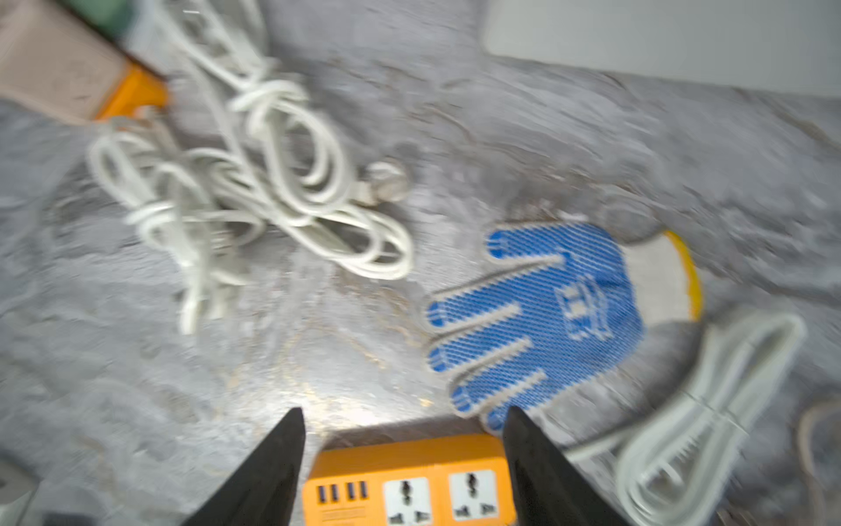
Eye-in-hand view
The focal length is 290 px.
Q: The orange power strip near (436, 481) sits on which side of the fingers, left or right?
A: right
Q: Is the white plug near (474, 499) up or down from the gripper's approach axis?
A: down
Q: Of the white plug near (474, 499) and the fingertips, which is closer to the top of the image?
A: the fingertips
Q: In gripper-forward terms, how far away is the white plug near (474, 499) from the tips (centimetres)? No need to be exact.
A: 6 cm
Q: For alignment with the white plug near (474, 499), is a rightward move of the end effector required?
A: yes
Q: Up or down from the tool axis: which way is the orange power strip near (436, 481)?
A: down
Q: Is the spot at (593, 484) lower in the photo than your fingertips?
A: yes
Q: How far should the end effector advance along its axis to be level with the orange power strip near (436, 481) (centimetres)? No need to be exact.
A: 7 cm
